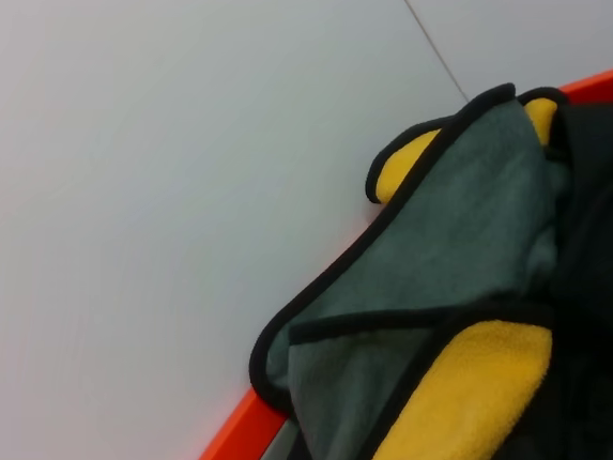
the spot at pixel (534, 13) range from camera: 18.6 inches
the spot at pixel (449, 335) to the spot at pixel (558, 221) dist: 3.3 inches
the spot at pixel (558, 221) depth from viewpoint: 12.3 inches
